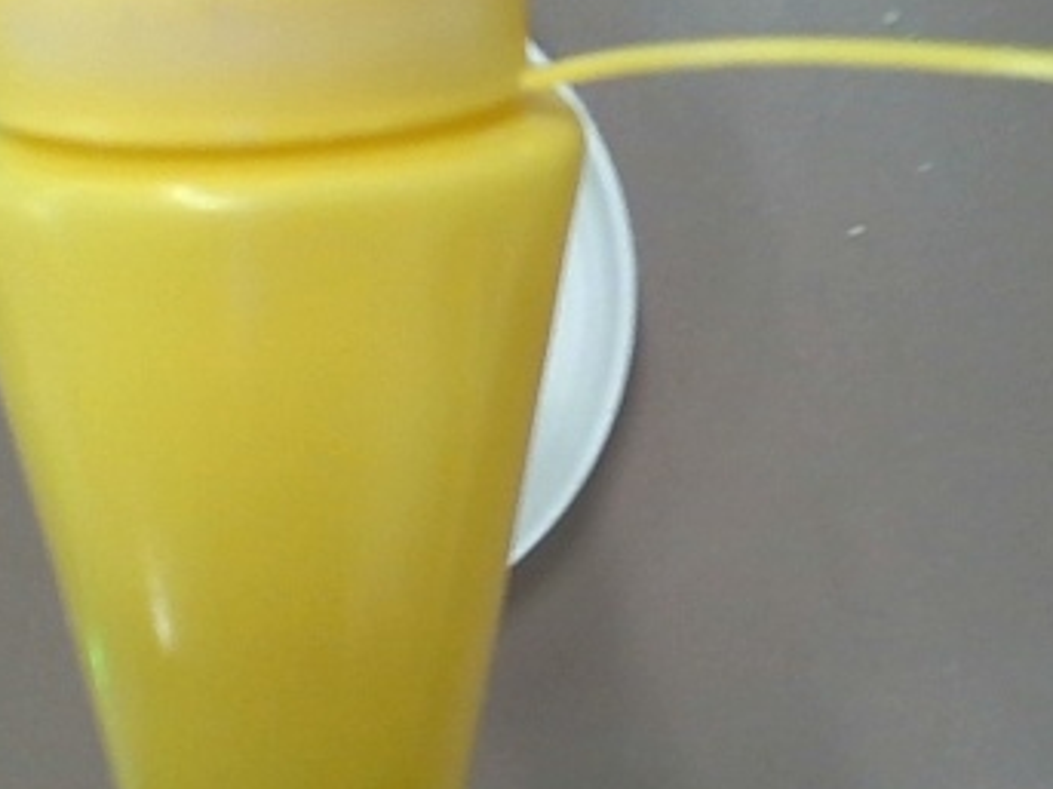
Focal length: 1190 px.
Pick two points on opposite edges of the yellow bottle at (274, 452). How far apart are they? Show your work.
Physical size ≈ 3.5 cm
Endpoints: (42, 517), (536, 380)
Size in pixels = √((536 - 42)² + (517 - 380)²) = 513 px
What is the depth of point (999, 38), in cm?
31.8
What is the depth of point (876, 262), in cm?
32.8
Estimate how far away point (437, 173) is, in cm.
7.0
